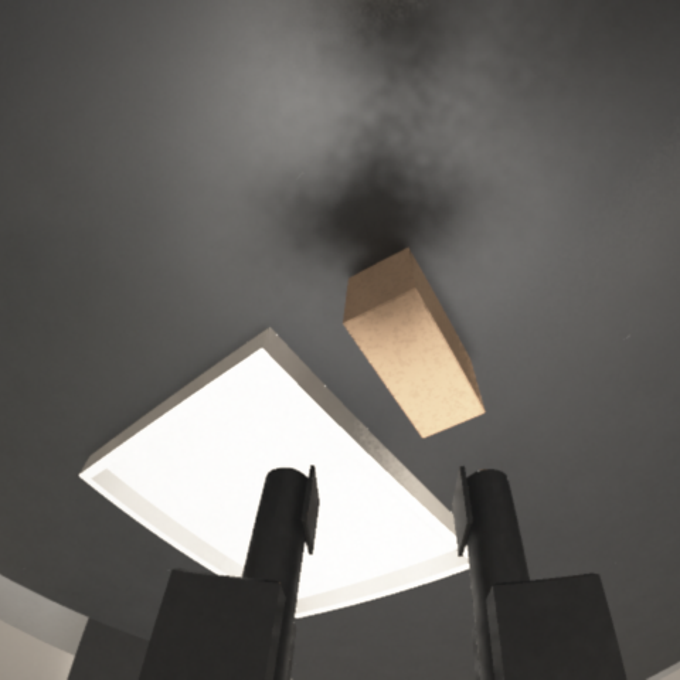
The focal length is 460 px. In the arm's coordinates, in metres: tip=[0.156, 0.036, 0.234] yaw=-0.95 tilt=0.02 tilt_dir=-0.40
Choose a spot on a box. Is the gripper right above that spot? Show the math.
Box: pixel (411, 343)
Where the gripper would land: (381, 250)
Offset right in the picture ≈ 0.014 m
Offset up in the picture ≈ -0.026 m
Picture right, in the arm's axes = (cos(yaw), sin(yaw)) = (cos(-0.95), sin(-0.95)) = (0.582, -0.813)
Picture up, in the arm's axes = (-sin(yaw), cos(yaw)) = (0.813, 0.582)
Move = offset right × picture right + offset up × picture up = 0.014 × (0.582, -0.813) + (-0.026) × (0.813, 0.582) = (-0.013, -0.027) m
Goal = tip + move = (0.156, 0.036) + (-0.013, -0.027) = (0.143, 0.009) m
Length of the move = √((-0.013)² + (-0.027)²) = 0.030 m
Lined up (within 0.02 m)? 0.030 ≥ 0.02, so no
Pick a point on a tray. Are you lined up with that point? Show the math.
Tray: pixel (255, 435)
Where the gripper would land: (381, 250)
Offset right in the picture ≈ -0.084 m
Offset up in the picture ≈ -0.128 m
Picture right, in the arm's axes = (cos(yaw), sin(yaw)) = (cos(-0.95), sin(-0.95)) = (0.582, -0.813)
Picture up, in the arm's axes = (-sin(yaw), cos(yaw)) = (0.813, 0.582)
Move = offset right × picture right + offset up × picture up = -0.084 × (0.582, -0.813) + (-0.128) × (0.813, 0.582) = (-0.153, -0.006) m
Goal = tip + move = (0.156, 0.036) + (-0.153, -0.006) = (0.003, 0.030) m
Length of the move = √((-0.153)² + (-0.006)²) = 0.153 m
Lined up (within 0.02 m)? 0.153 ≥ 0.02, so no
